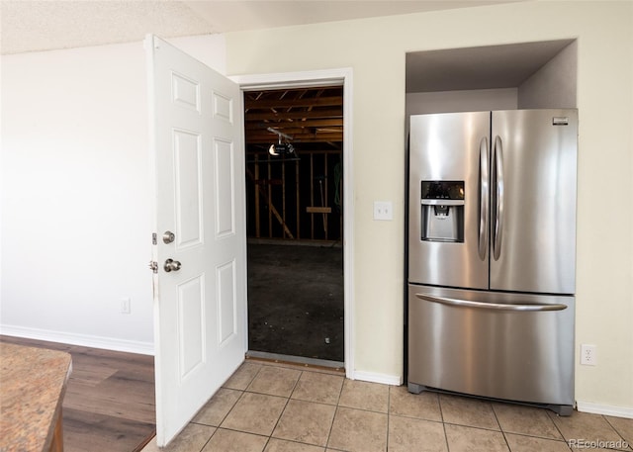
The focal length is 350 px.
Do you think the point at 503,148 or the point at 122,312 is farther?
the point at 122,312

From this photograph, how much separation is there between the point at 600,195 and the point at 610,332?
2.70 ft

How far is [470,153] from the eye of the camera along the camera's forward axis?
210 cm

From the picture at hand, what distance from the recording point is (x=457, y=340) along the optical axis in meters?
2.18

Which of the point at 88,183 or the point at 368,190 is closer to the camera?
the point at 368,190

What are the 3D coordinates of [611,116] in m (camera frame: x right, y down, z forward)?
(1.72, -0.64, 2.03)

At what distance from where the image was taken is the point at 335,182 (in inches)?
346

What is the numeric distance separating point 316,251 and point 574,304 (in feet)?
21.3

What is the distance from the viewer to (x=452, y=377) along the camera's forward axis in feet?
7.21

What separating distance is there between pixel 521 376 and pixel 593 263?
80 cm

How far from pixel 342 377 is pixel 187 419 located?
41.9 inches

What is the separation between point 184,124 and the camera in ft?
6.31

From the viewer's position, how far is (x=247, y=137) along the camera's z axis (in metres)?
7.57

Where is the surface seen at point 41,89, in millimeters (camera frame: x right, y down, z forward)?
(-2293, -1136, 2902)

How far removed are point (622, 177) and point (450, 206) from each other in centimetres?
97

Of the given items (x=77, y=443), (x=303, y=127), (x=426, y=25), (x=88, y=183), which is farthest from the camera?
(x=303, y=127)

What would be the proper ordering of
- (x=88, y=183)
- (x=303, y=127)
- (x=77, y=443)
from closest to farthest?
(x=77, y=443)
(x=88, y=183)
(x=303, y=127)

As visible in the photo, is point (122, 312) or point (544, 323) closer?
point (544, 323)

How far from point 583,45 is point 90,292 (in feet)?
12.9

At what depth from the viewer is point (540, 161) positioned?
6.61 feet

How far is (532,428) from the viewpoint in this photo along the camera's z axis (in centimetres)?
197

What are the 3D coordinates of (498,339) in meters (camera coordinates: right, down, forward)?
(1.11, 0.69, 2.11)

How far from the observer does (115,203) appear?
2814 mm
